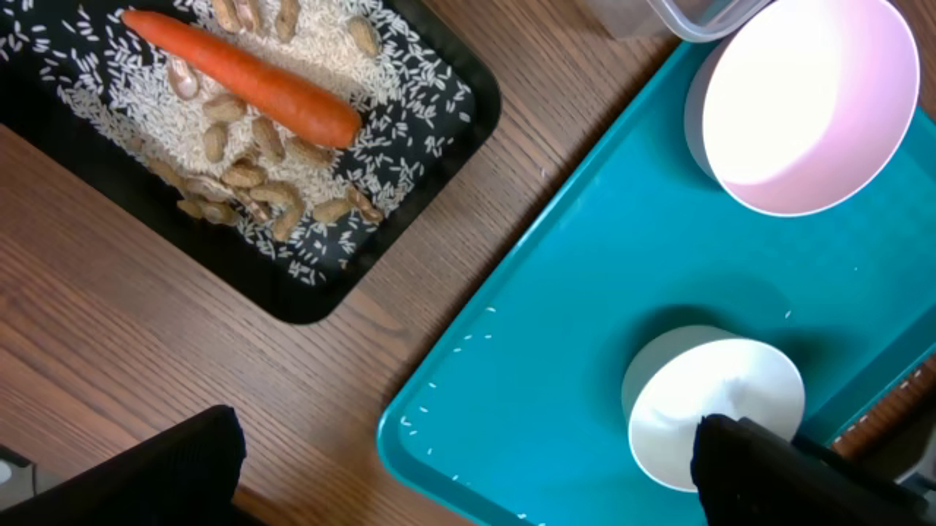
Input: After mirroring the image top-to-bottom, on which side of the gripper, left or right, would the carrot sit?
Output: left
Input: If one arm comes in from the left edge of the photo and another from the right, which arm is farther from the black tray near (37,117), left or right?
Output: right
